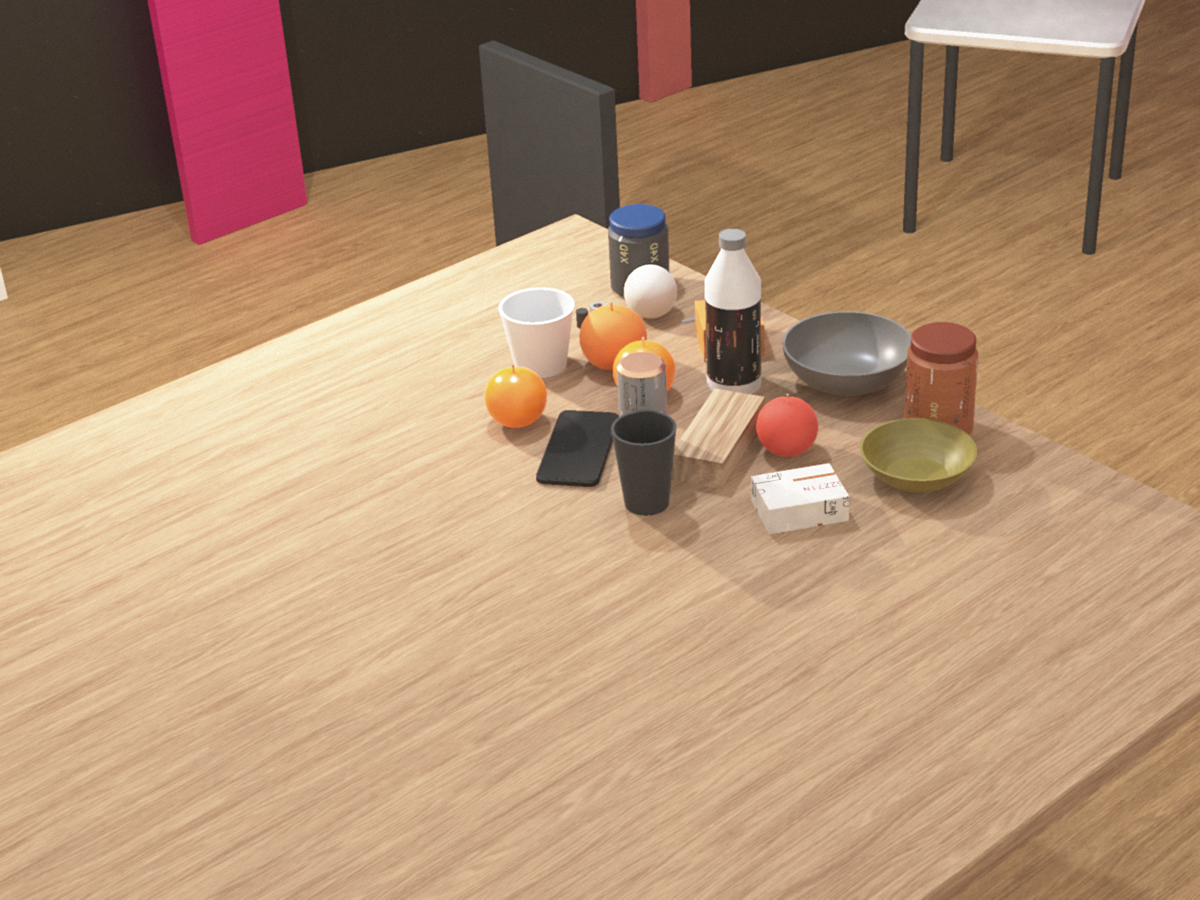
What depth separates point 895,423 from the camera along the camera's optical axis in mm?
2127

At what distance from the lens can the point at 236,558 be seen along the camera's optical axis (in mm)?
2031

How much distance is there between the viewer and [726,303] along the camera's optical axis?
219.2cm

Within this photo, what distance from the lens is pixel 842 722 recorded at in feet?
5.79

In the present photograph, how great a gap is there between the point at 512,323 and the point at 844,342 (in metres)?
0.40

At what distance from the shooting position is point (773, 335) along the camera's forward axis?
237.6 cm

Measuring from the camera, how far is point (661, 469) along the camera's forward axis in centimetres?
202.7

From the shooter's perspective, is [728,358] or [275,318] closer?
[728,358]

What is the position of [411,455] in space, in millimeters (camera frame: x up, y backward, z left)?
(-6, -2184, 214)

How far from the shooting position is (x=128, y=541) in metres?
2.07

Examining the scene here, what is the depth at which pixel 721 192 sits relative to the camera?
14.248 ft

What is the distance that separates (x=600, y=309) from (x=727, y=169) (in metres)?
2.22

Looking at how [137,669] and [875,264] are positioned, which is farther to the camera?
[875,264]

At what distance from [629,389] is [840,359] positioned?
1.177 ft

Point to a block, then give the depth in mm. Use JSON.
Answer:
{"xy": [717, 439], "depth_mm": 2118}

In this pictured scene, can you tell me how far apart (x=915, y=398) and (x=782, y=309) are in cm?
175.6

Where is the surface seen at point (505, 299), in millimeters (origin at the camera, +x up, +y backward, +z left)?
(181, -2315, 114)

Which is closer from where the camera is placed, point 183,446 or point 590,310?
point 183,446

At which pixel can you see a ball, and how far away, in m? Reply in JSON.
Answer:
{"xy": [650, 291], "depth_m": 2.384}
